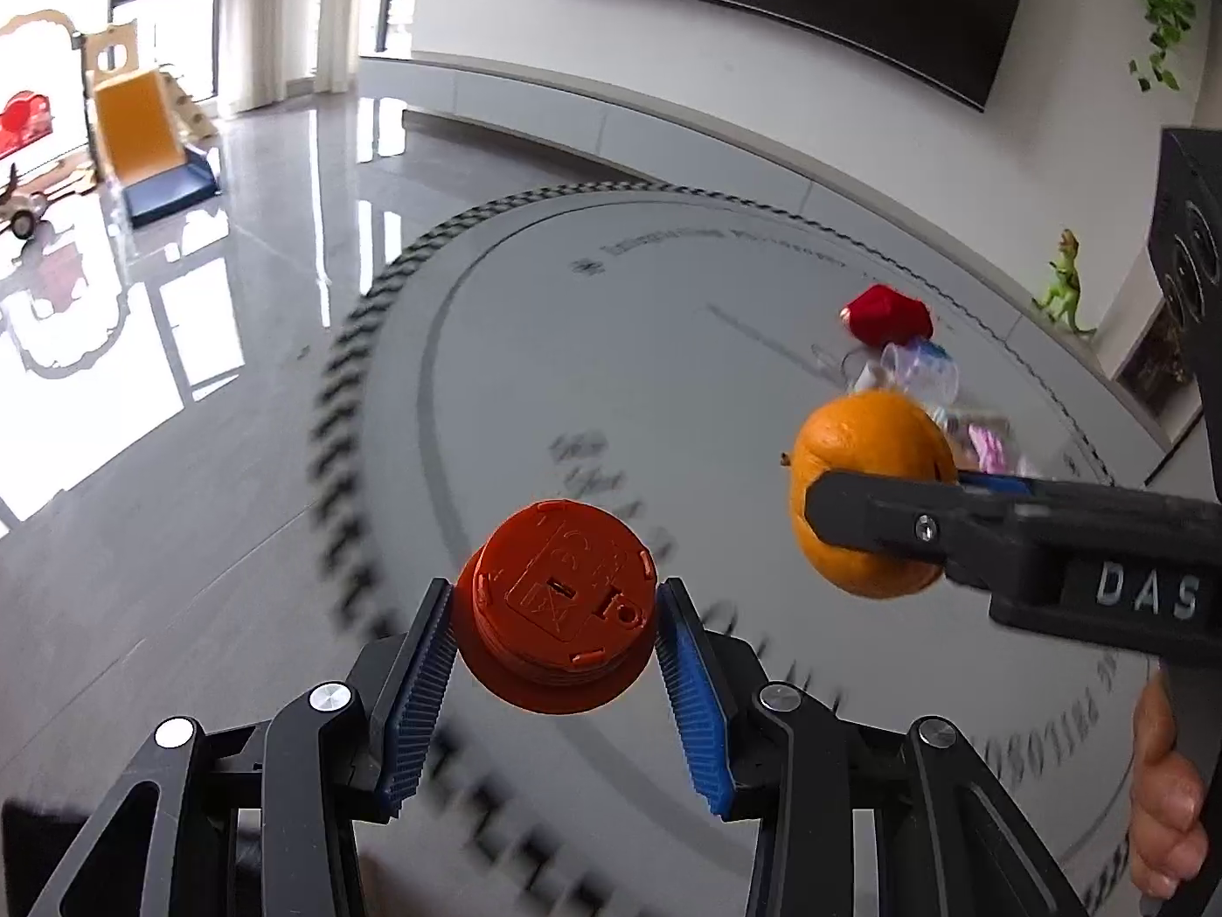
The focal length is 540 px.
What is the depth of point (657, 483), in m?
0.255
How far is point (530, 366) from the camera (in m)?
0.296
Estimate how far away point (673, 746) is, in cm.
17.2
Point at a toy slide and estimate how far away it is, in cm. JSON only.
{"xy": [164, 176], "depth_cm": 137.8}
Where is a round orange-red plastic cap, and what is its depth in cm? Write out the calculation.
Pixel: (553, 602)
Opposite edges: (489, 688), (632, 532)
Span in the image = sqrt((632 - 489)^2 + (688 - 532)^2) = 212 px
True span: about 4.4 cm
Distance = focal length * true span / span in the image = 540 * 4.4 / 212 = 11.2 cm
